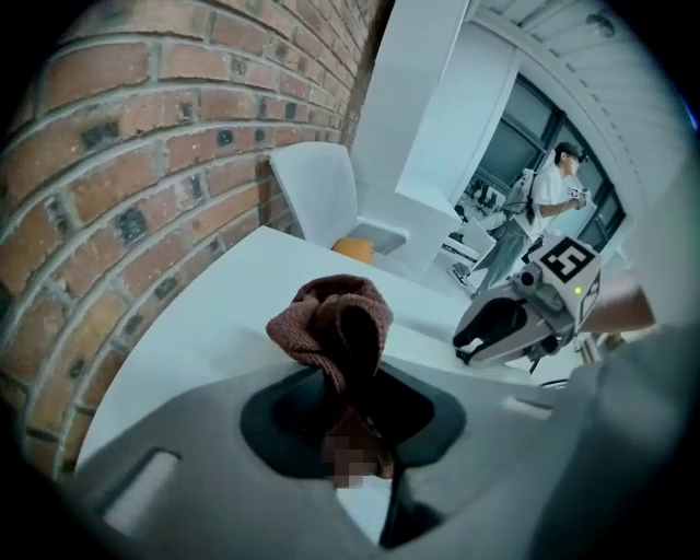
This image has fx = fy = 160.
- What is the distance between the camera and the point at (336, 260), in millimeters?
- 307 mm
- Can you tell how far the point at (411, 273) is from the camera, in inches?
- 37 in
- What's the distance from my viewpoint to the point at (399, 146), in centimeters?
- 56 cm
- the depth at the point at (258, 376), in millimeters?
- 153 mm
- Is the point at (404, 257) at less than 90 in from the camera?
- Yes
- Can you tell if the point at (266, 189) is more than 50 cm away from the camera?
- No
